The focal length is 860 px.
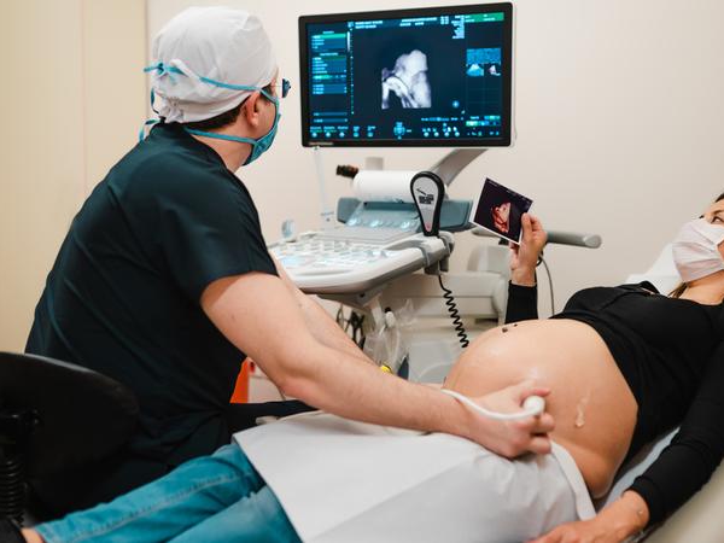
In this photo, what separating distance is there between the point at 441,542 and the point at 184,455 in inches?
16.3

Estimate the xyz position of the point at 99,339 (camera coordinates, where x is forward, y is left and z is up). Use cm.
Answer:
(129, 39, -10)

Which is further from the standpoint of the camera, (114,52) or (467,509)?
(114,52)

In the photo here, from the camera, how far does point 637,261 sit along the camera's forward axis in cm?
268

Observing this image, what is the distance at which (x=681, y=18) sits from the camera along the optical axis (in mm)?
2531

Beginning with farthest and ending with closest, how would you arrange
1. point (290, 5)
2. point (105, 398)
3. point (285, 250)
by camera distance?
point (290, 5)
point (285, 250)
point (105, 398)

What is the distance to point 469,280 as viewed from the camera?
238 centimetres

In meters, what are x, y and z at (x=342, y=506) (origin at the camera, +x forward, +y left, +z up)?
(1.16, 0.03, -0.32)

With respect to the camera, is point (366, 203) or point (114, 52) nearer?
point (366, 203)

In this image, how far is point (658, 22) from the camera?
256 cm

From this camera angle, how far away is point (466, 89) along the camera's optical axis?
7.77 ft

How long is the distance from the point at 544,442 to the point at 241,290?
496 mm

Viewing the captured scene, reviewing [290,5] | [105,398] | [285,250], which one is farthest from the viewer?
[290,5]

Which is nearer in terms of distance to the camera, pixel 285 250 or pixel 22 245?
pixel 285 250

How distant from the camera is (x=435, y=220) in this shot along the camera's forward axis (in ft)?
7.63

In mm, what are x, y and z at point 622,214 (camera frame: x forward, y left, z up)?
(2675, -816, 180)

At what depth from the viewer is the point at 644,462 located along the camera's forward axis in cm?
158

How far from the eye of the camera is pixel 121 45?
10.5 ft

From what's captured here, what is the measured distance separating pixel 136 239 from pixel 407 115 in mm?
1319

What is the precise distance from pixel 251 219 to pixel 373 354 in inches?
47.0

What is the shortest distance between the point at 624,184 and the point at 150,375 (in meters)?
1.83

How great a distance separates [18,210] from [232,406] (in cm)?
194

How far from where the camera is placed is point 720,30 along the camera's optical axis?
2493 millimetres
